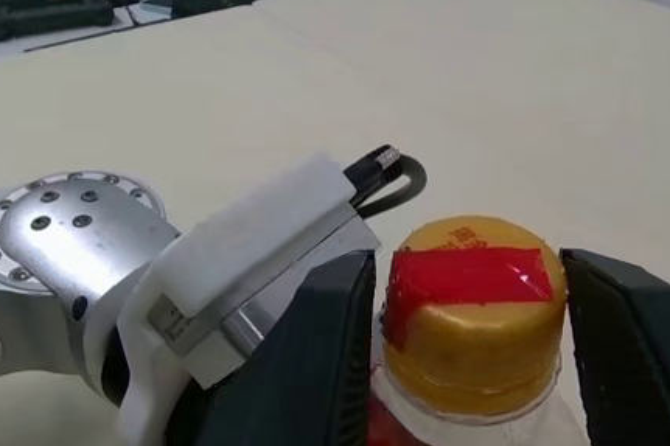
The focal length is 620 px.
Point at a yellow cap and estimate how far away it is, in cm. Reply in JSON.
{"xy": [478, 358], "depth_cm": 8.1}
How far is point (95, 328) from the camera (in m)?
0.170
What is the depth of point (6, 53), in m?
0.959
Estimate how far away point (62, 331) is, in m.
0.183
